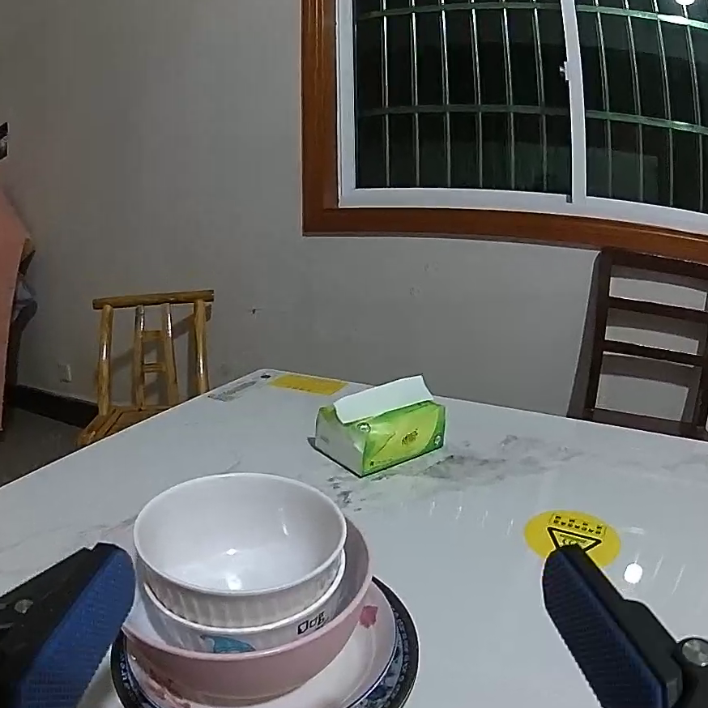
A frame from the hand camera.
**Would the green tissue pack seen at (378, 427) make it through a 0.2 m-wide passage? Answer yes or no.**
Yes

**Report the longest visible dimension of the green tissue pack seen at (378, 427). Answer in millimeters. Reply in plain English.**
The overall length of the green tissue pack seen at (378, 427) works out to 159 mm.

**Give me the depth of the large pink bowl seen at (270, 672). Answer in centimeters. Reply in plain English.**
The large pink bowl seen at (270, 672) has a depth from the camera of 21.4 cm.

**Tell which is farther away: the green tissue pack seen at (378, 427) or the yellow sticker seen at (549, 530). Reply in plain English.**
Comparing the green tissue pack seen at (378, 427) with the yellow sticker seen at (549, 530), the object at greater depth is the green tissue pack.

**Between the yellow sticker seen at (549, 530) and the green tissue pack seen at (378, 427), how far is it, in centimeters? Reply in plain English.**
distance from the green tissue pack seen at (378, 427) to the yellow sticker seen at (549, 530) is roughly 21.9 cm

